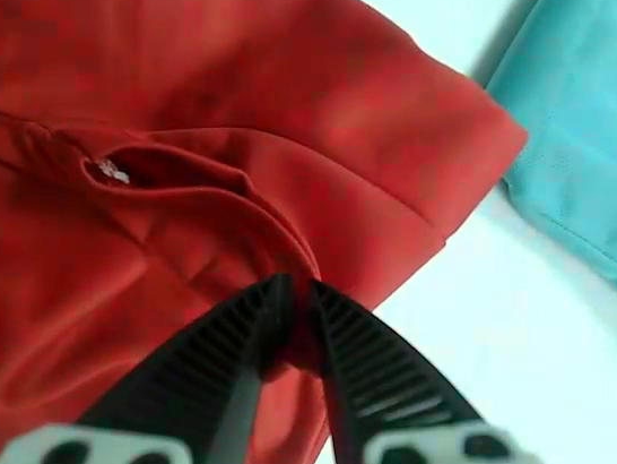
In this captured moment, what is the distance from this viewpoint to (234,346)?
0.349 ft

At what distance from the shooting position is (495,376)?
204 millimetres

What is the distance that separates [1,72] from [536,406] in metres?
0.230

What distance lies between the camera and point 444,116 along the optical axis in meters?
0.169

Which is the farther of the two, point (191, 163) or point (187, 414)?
point (191, 163)

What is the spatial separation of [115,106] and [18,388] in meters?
0.092

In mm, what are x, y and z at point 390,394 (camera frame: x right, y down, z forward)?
(15, 29, 91)

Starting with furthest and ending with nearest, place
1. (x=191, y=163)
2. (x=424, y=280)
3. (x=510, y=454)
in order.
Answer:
(x=424, y=280), (x=191, y=163), (x=510, y=454)

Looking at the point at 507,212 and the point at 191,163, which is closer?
the point at 191,163

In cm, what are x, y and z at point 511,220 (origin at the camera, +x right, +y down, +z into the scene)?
(8.2, -0.5, 20.3)

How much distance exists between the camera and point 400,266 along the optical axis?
16.7cm

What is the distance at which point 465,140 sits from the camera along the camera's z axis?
0.169 m

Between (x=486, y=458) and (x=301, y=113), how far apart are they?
0.121 m

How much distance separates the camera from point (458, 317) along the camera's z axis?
0.656 feet

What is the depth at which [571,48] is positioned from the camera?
0.617 ft

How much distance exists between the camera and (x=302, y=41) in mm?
172

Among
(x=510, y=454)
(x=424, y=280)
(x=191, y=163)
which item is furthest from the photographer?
(x=424, y=280)

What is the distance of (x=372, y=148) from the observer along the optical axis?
16.7cm

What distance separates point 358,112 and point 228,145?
44mm

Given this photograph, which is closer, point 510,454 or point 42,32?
point 510,454

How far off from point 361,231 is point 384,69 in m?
0.056

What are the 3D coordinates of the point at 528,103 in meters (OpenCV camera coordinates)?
(0.081, -0.047, 0.185)

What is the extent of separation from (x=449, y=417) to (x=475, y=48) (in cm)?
15.9
